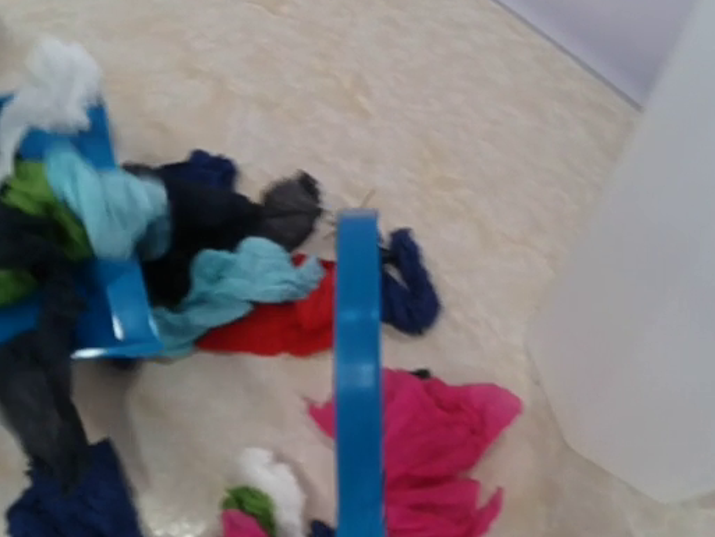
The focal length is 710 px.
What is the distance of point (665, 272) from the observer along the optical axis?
0.261 meters

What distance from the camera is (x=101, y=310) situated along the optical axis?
0.241 meters

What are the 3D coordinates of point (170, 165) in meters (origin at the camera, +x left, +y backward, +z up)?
(0.102, -0.378, 0.056)

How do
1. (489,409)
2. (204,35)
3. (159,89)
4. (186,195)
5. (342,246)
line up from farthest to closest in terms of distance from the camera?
(204,35), (159,89), (186,195), (489,409), (342,246)

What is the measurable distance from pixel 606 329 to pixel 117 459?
0.221 meters

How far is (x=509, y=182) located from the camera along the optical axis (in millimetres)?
464

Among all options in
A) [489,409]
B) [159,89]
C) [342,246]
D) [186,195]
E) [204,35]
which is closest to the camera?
[342,246]

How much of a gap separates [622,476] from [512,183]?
204mm

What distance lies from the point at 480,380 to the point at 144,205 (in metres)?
0.196

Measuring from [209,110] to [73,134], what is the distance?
0.582 feet

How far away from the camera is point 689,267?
24.8cm

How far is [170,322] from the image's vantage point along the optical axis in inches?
12.54

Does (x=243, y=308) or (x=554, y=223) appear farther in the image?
(x=554, y=223)

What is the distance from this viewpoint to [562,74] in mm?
562

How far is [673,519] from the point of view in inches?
13.49

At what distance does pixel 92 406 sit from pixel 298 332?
0.337ft

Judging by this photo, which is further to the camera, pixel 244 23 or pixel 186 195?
pixel 244 23

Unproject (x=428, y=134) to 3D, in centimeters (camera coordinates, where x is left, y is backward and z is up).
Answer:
(-4.8, -47.1, 9.0)

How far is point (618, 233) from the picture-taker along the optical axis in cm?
29.4

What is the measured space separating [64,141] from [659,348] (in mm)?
248

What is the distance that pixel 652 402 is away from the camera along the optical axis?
11.51 inches

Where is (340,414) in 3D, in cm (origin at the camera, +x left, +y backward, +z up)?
(0.3, -11.5, -2.4)

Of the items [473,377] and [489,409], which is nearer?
[489,409]
